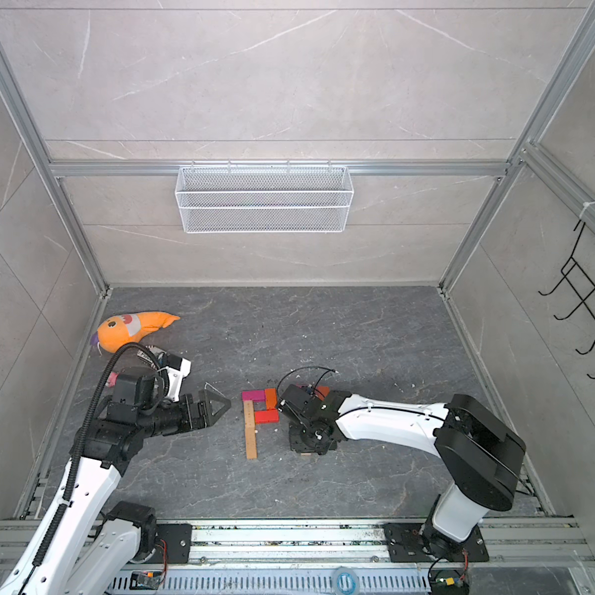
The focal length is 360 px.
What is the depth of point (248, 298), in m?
1.195
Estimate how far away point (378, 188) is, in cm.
99.4
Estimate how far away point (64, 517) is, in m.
0.446
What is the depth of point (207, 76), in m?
0.782
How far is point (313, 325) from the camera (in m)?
1.126
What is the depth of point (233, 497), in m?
0.815
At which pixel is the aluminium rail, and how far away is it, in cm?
(215, 544), 76.2 cm
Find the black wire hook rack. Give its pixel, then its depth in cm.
(588, 294), 73.7 cm
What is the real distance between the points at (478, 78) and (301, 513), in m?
1.032
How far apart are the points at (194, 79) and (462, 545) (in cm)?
105.2
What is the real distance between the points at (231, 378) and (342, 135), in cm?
68.9
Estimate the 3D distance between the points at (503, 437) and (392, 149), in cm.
72.8
